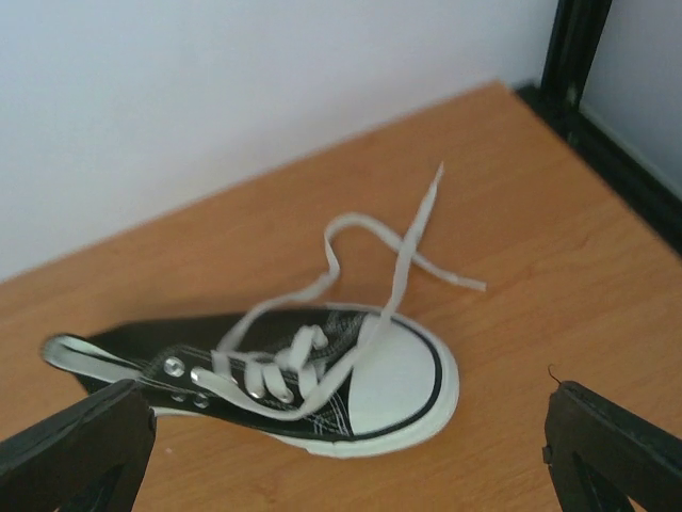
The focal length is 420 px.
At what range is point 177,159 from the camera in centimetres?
36.7

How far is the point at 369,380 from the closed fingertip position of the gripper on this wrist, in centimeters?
13.5

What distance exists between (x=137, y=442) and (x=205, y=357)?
0.500 ft

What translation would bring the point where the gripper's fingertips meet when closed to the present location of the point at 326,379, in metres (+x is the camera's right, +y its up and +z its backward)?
(-0.009, -0.032, -0.128)

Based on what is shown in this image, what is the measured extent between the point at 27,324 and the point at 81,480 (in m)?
0.37

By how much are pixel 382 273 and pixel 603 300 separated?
0.15 m

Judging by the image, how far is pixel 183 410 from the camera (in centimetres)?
26.0

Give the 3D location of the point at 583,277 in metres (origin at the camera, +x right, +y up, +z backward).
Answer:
(0.161, -0.015, -0.276)

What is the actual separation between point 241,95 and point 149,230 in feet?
0.51

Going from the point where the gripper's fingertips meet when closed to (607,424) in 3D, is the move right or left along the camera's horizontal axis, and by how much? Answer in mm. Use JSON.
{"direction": "right", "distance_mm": 44}

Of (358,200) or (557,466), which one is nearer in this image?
(557,466)

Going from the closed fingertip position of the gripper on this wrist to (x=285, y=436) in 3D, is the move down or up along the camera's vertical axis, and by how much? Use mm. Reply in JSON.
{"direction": "down", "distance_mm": 69}

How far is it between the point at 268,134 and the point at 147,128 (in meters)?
0.10

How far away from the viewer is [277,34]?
309 millimetres

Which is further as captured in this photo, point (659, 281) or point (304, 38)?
point (304, 38)

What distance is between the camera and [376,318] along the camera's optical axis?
0.809 feet

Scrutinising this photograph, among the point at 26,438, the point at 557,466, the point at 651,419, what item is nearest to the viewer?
the point at 26,438

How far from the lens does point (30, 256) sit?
1.299 feet

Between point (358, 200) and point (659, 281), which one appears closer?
point (659, 281)

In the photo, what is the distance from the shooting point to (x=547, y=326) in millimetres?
264

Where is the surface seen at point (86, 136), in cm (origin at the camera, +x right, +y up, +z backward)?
(-19.9, 9.3, -32.3)

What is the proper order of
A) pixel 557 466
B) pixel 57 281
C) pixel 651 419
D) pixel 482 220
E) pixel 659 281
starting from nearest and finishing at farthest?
pixel 557 466 < pixel 651 419 < pixel 659 281 < pixel 482 220 < pixel 57 281

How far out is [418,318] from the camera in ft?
0.94

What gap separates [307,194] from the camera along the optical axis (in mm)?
371

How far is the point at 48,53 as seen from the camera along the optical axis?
0.888 feet

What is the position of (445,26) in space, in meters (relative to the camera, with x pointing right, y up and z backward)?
(0.088, 0.192, -0.348)

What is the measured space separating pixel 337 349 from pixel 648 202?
0.894 feet
